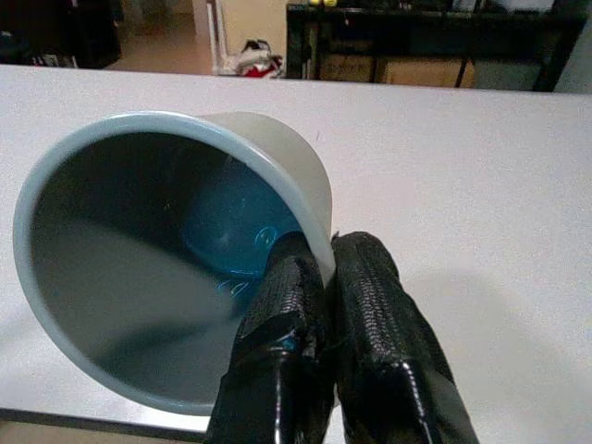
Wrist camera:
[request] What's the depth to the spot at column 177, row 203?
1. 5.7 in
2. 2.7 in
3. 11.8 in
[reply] 1.
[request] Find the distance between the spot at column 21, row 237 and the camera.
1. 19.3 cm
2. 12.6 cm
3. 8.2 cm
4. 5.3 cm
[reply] 3.
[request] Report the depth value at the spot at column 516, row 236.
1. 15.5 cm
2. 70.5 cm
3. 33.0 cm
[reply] 3.
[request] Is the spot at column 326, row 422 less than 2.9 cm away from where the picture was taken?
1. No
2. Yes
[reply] 1.
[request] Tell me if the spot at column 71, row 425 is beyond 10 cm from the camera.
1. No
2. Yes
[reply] 2.
